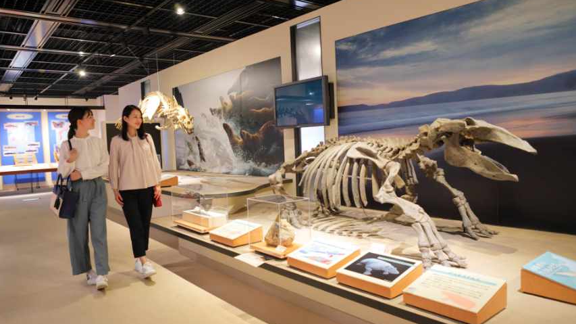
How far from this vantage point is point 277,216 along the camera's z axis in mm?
3593

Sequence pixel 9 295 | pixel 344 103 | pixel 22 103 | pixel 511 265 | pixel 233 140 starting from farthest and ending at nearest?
1. pixel 22 103
2. pixel 233 140
3. pixel 344 103
4. pixel 9 295
5. pixel 511 265

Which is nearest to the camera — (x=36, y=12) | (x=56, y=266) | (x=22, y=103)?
(x=56, y=266)

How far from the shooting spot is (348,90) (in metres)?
6.11

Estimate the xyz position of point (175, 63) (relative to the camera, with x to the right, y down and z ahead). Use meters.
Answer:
(-3.63, -3.17, 12.70)

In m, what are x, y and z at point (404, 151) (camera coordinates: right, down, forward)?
(1.23, -0.11, 4.15)

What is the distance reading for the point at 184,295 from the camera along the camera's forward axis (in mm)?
3621

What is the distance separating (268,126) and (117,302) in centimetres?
504

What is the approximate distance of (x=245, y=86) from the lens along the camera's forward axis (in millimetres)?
8548

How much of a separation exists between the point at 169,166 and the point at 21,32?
5075mm

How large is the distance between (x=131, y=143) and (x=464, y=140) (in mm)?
3263

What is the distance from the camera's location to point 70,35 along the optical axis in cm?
920

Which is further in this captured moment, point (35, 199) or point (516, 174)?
point (35, 199)

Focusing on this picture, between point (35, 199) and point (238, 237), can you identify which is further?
point (35, 199)

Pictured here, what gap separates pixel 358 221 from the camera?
4812mm

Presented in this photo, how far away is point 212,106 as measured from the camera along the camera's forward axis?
9.77m

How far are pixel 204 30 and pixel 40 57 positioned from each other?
5515 mm

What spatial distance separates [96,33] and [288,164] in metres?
6.53

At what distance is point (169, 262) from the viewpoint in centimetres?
472

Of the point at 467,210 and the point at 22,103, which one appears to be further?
the point at 22,103

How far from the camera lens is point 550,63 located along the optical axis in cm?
414

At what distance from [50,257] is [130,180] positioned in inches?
96.0

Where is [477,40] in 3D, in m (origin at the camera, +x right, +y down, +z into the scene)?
(2.23, -1.42, 4.66)
